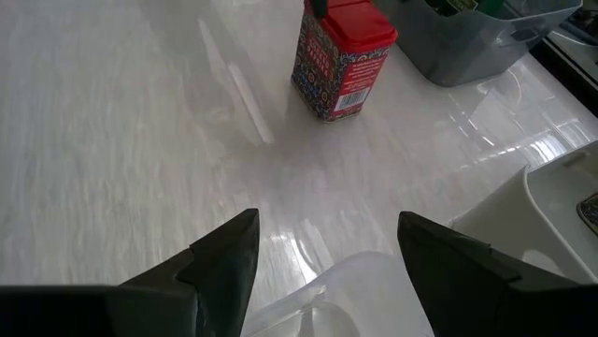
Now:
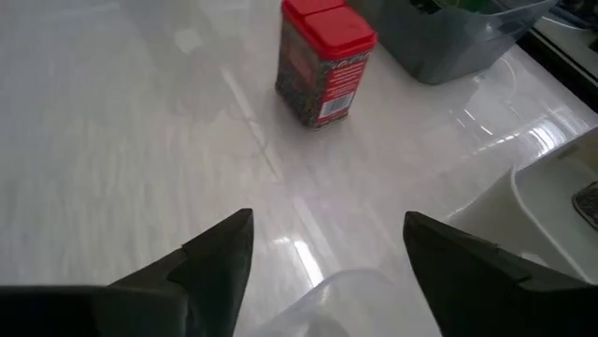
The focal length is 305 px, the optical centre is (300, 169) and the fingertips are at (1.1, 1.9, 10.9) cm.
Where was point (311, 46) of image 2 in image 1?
[332, 38]
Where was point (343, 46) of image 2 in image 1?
[364, 40]
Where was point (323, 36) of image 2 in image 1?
[345, 29]
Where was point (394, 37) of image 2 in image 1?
[409, 37]
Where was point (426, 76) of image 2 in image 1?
[439, 78]
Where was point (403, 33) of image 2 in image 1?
[419, 33]
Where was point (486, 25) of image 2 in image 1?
[500, 31]
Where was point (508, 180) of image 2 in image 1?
[519, 179]
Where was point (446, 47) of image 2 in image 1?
[460, 50]
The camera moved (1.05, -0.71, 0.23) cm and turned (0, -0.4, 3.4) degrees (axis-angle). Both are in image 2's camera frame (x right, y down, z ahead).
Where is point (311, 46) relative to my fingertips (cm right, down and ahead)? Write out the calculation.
In image 1: (332, 38)
Lens distortion: small
Corrected for the turn = (332, 38) rotated by (0, 0.4, -3.4) degrees = (326, 36)
Shift in x = 326 - 311 = 15 px
Pixels from centre = 326 - 300 = 26 px
Depth = (focal length * move right - pixels from centre * move ahead) / shift = (305 * 1.05 - 26 * 0.23) / 15 = (320.25 - 5.98) / 15 = 314.27 / 15 = 21.0 cm
Right of the camera = (x - centre x) * depth / focal length = (311 - 300) * 21.0 / 305 = 0.8 cm
Down from the camera = (y - centre y) * depth / focal length = (46 - 169) * 21.0 / 305 = -8.5 cm
Offset = (right, down, depth) - fingertips = (0.8, -8.5, 21.0) - (1.1, 1.9, 10.9) = (-0.3, -10.4, 10.1) cm
Is that point where the fingertips would close? no
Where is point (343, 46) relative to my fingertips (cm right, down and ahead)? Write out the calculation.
In image 1: (364, 40)
Lens distortion: small
Corrected for the turn = (364, 40) rotated by (0, 0.4, -3.4) degrees = (358, 36)
Shift in x = 358 - 343 = 15 px
Pixels from centre = 358 - 300 = 58 px
Depth = (focal length * move right - pixels from centre * move ahead) / shift = (305 * 1.05 - 58 * 0.23) / 15 = (320.25 - 13.34) / 15 = 306.91 / 15 = 20.5 cm
Right of the camera = (x - centre x) * depth / focal length = (343 - 300) * 20.5 / 305 = 2.9 cm
Down from the camera = (y - centre y) * depth / focal length = (46 - 169) * 20.5 / 305 = -8.3 cm
Offset = (right, down, depth) - fingertips = (2.9, -8.3, 20.5) - (1.1, 1.9, 10.9) = (1.8, -10.2, 9.6) cm
Is that point where the fingertips would close? no
